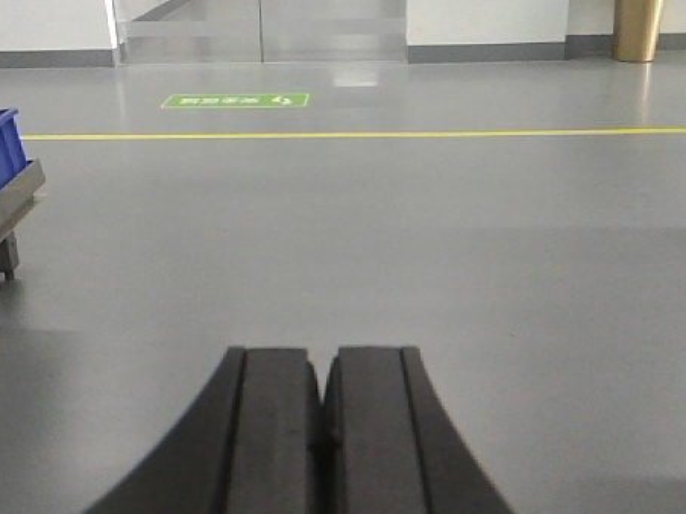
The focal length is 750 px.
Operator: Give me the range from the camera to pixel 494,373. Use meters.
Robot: About 1.67 meters.
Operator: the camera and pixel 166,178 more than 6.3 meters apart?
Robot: No.
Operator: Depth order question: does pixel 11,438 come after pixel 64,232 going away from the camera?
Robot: No.
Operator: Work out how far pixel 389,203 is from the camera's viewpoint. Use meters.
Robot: About 2.49 meters.
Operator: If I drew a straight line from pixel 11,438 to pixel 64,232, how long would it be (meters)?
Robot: About 0.96 meters.
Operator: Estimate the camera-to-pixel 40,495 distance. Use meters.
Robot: About 1.37 meters.
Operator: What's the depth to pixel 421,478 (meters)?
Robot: About 0.10 meters.
